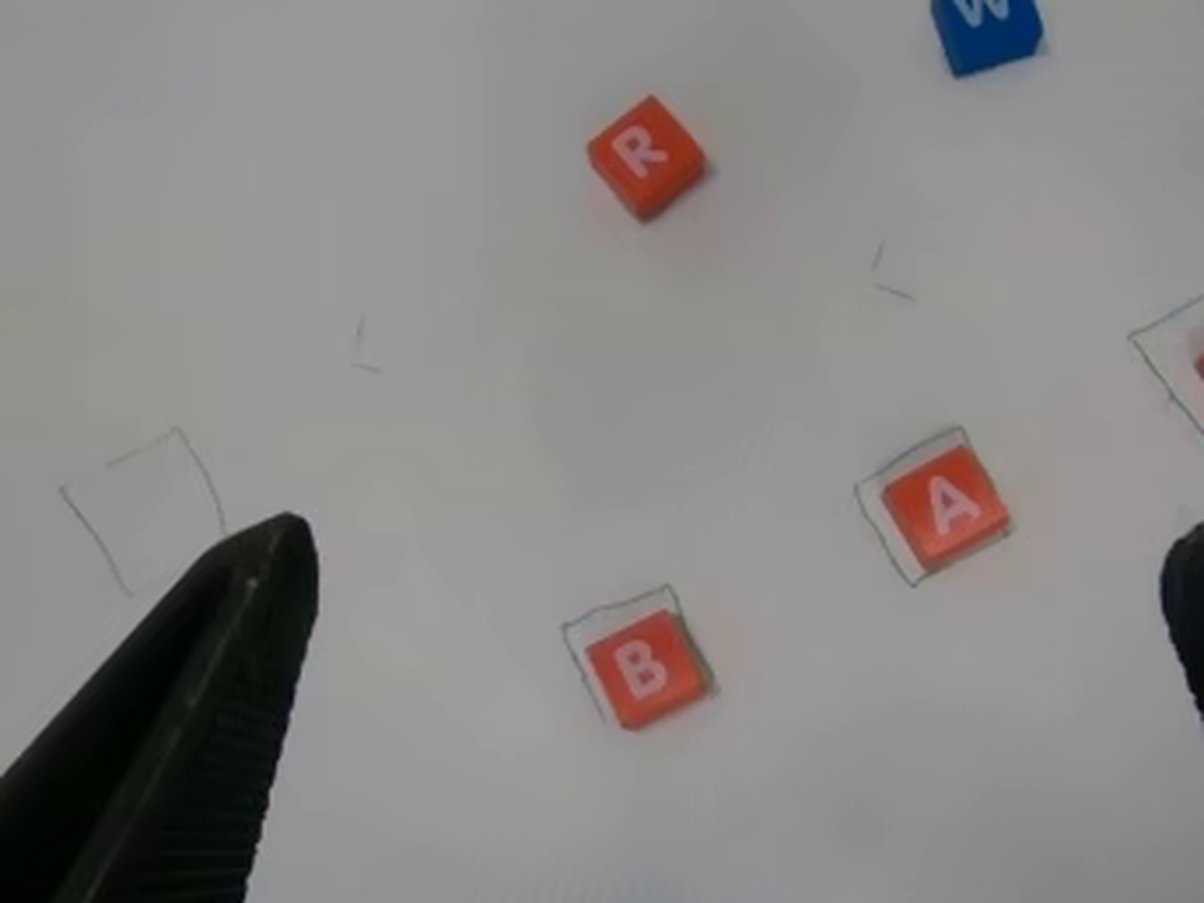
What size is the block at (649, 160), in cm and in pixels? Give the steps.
Real size ≈ 3.4 cm
Edges: (617, 120), (678, 196)
Apparent size = √((678 − 617)² + (196 − 120)²) = 97 px
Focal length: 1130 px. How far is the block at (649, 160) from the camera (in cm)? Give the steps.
Distance = focal length × real size / apparent size = 1130 × 3.4 / 97 = 39.6 cm
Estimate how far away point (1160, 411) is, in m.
0.379
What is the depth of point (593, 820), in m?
0.376
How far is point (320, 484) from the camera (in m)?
0.400
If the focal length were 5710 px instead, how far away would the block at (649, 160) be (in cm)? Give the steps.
Distance = focal length × real size / apparent size = 5710 × 3.4 / 97 = 200.1 cm
